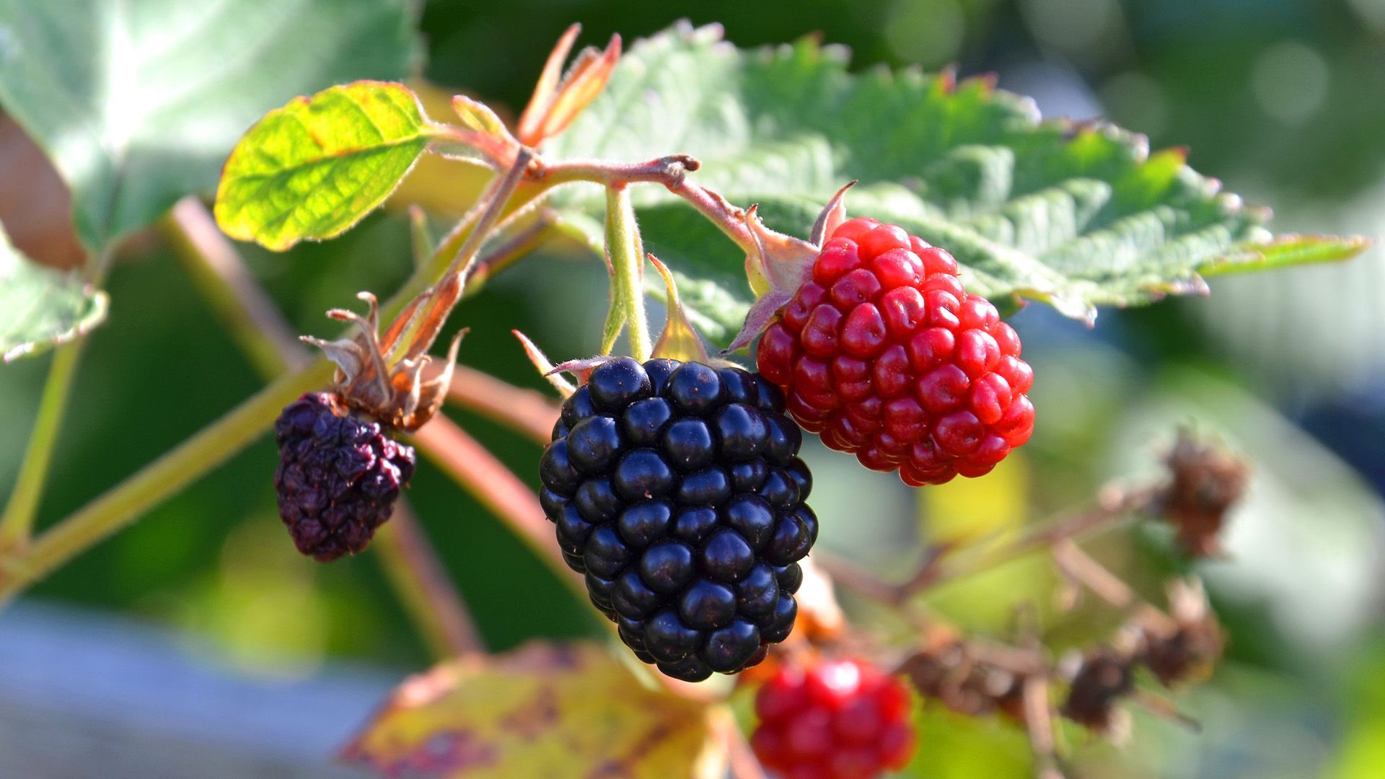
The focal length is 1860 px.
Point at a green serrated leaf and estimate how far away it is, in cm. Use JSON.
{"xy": [913, 175], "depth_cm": 15.6}
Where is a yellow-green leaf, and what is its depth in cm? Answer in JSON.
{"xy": [537, 721], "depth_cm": 17.5}
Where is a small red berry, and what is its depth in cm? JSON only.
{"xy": [900, 358], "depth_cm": 12.5}
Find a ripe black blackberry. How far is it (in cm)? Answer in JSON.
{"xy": [683, 511], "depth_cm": 12.2}
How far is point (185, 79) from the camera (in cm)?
17.5
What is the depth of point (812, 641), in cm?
17.8
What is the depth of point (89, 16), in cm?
17.0
